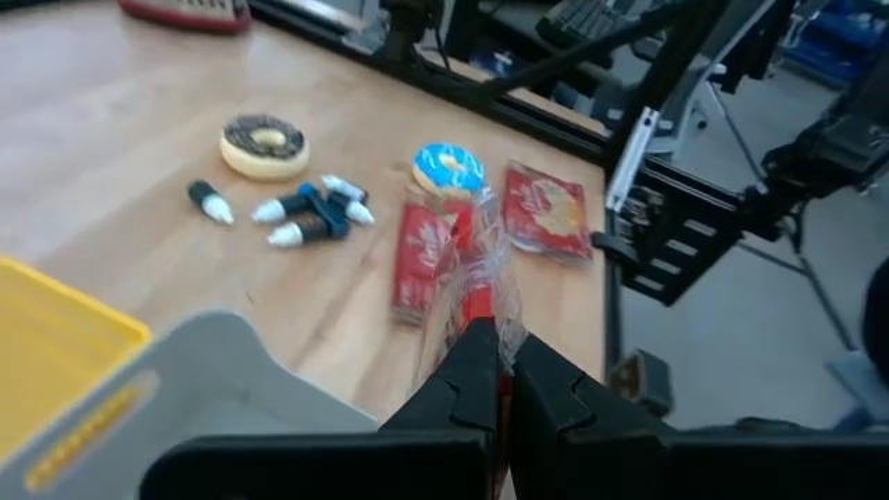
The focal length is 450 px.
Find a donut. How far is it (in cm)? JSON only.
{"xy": [264, 146], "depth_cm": 42.2}
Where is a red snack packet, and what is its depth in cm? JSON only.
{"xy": [545, 202], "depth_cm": 53.0}
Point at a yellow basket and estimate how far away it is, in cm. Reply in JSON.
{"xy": [70, 339], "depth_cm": 25.1}
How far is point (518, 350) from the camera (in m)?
0.086
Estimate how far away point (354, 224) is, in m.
0.424
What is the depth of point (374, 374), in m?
0.320
